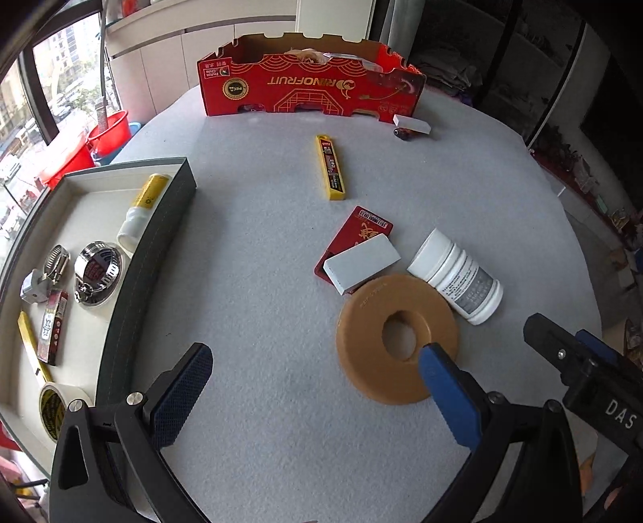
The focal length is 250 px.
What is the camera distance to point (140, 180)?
184 mm

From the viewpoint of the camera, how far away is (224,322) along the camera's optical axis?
15.0 centimetres

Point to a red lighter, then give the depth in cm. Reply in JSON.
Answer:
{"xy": [404, 132], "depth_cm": 26.2}

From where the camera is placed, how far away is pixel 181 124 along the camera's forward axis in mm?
258

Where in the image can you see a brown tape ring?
(396, 338)

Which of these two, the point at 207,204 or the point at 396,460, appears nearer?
the point at 396,460

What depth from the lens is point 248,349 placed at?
0.144m

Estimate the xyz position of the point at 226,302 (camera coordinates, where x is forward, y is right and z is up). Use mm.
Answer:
(157, -59, -18)

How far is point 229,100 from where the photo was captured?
25.0 cm

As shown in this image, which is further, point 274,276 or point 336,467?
point 274,276

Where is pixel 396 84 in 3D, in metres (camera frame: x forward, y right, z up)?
(0.231, 0.102, 0.240)

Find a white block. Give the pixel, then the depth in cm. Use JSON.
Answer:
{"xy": [362, 264], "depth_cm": 15.5}

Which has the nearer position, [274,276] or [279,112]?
[274,276]

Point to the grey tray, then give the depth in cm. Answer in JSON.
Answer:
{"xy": [161, 237], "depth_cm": 15.6}

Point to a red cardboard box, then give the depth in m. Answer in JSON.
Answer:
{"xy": [310, 91], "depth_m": 0.248}

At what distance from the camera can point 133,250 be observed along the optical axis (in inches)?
5.23

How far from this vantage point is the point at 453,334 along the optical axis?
14.1 cm

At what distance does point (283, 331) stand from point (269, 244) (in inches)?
2.58

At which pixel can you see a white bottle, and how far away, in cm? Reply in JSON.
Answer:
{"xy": [458, 276], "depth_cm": 14.1}

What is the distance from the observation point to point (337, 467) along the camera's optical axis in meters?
0.114

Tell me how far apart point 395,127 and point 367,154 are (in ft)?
0.320

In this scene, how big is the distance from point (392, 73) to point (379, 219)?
8.28 inches

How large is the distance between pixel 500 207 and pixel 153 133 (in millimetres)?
472
